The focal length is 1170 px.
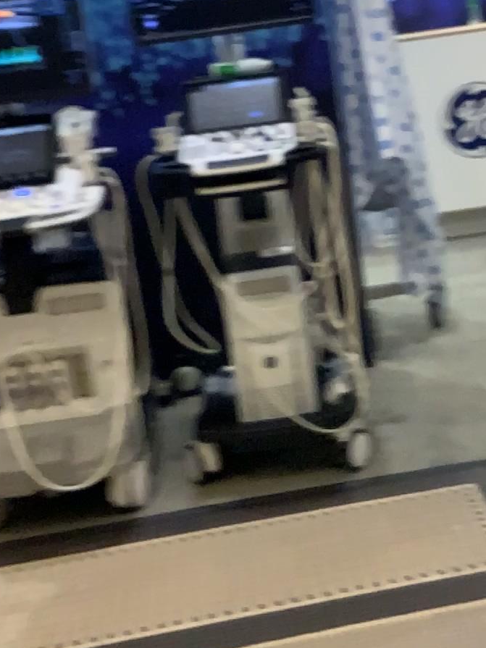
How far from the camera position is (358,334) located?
4.41 m

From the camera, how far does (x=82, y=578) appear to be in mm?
3189

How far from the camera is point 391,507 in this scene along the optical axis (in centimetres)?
331

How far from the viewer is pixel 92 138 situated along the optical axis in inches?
137

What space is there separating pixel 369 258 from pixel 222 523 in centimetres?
149

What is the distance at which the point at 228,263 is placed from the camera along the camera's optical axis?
361cm

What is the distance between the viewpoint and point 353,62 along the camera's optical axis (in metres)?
4.15

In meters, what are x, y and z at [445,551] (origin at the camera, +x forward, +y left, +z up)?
(3.02, -0.52, -0.58)

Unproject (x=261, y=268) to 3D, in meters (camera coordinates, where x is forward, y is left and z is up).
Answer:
(3.67, -0.06, 0.17)

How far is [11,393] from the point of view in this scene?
3.55 meters

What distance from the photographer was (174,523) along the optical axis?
339cm

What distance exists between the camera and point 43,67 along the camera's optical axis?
3.42m

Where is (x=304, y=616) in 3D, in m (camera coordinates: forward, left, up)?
(2.84, -0.15, -0.68)
